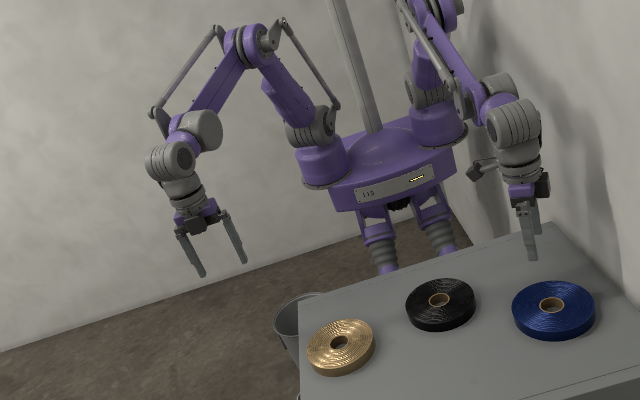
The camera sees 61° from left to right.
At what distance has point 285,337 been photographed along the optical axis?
193.3 centimetres

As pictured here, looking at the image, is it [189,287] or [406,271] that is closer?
[406,271]

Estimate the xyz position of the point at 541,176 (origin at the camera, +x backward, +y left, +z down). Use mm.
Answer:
(-925, -379, -40)

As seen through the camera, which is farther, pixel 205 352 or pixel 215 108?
pixel 205 352

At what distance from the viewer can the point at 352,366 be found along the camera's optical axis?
102.4 centimetres

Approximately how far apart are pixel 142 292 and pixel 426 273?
2170 mm

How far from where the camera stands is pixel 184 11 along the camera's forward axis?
7.808 feet

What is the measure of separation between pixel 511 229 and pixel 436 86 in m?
0.530

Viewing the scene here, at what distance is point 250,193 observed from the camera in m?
2.766

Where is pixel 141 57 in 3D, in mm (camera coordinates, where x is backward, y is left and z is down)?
(-2452, 810, -647)

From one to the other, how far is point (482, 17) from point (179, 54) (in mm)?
1593

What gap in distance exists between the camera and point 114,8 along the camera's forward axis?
235.9 cm

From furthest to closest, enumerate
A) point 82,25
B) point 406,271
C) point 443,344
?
point 82,25
point 406,271
point 443,344

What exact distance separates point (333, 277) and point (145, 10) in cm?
149.0

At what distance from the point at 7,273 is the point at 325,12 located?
214.5 cm

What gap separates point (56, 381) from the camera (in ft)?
8.692

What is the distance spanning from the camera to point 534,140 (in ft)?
2.933

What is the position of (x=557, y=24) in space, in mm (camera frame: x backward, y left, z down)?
(-880, -387, -286)

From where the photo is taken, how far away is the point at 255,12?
2.398 m

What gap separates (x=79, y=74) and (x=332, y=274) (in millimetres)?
1505

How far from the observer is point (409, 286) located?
1201 millimetres

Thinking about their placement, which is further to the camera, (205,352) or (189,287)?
(189,287)

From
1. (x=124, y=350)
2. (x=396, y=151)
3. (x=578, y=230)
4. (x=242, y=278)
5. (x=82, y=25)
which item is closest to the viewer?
(x=578, y=230)
